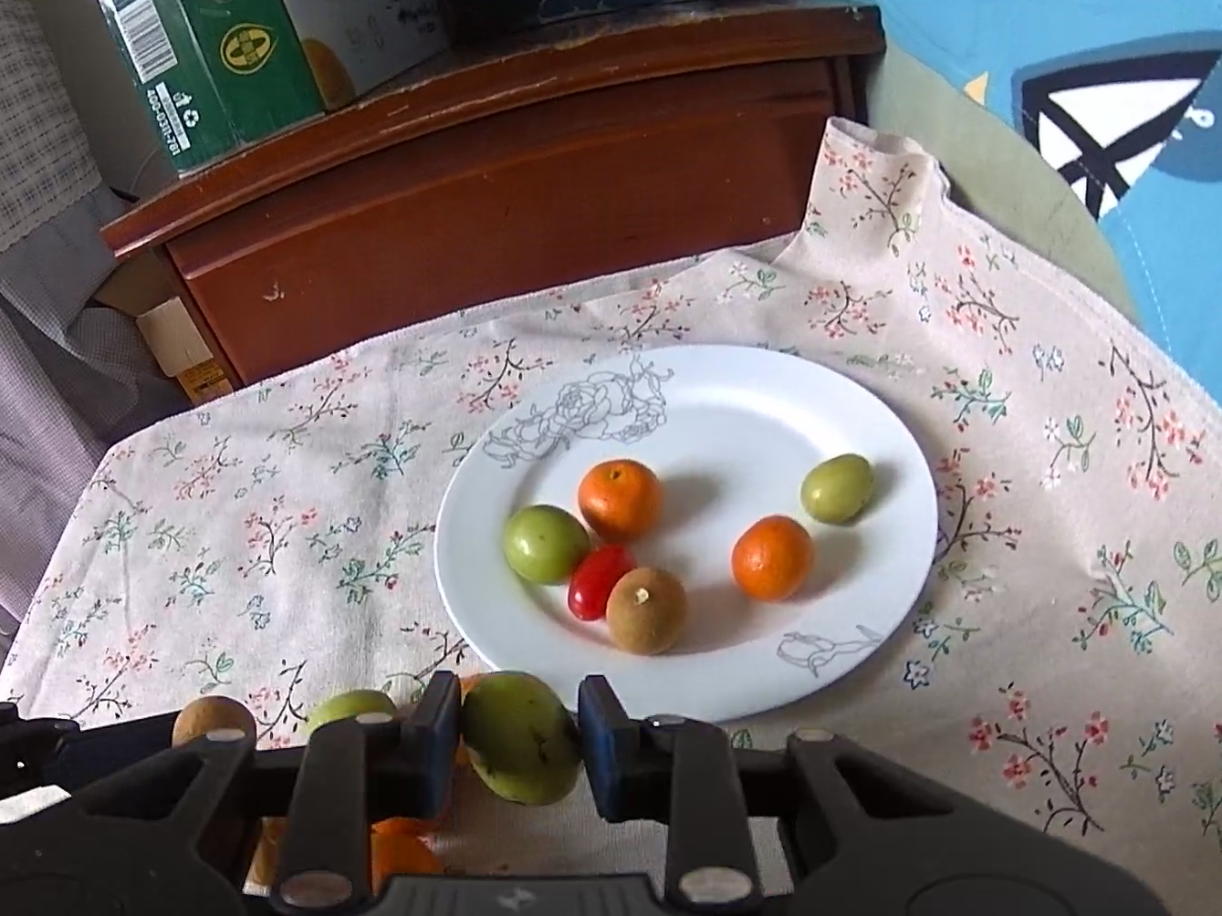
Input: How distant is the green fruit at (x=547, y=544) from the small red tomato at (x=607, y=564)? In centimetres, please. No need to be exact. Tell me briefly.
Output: Roughly 2 centimetres in a straight line.
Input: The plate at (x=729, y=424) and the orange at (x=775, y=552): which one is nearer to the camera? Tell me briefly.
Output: The orange is closer.
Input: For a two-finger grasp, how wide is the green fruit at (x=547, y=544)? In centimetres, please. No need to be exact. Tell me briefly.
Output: I'd say 3 centimetres.
